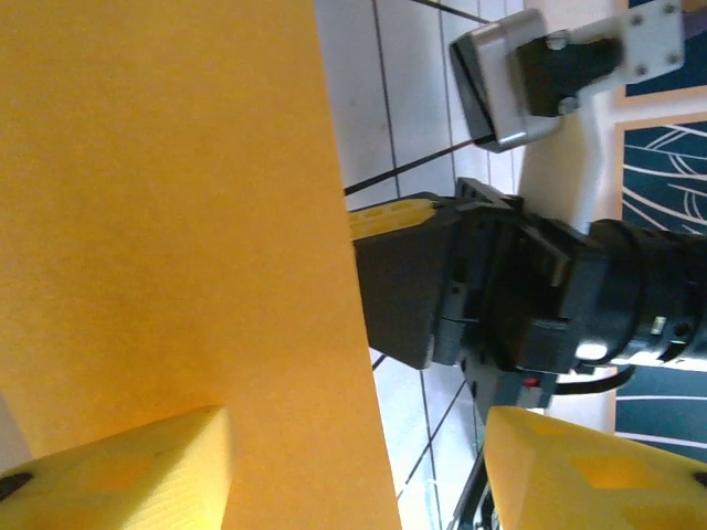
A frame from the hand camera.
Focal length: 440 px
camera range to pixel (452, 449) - 0.37 metres
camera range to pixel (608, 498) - 0.06 metres
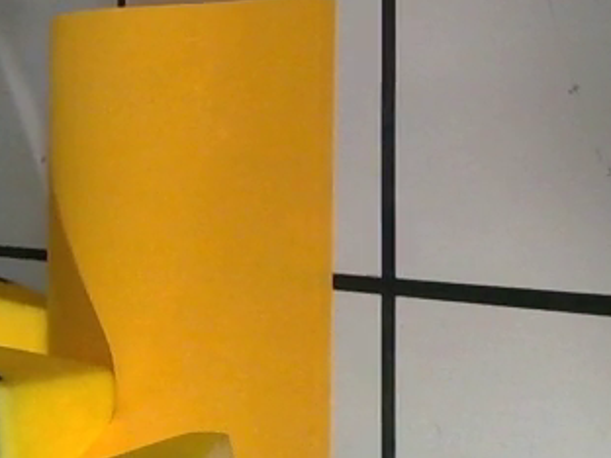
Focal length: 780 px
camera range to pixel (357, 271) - 0.18 metres
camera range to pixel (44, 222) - 0.27 metres
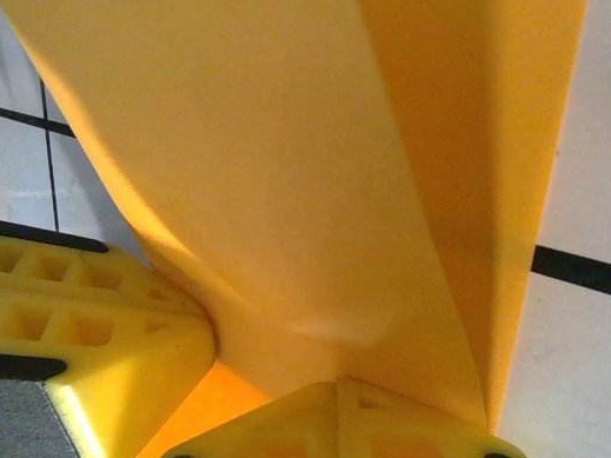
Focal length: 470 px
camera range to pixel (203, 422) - 0.12 metres
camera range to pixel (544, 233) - 0.06 metres
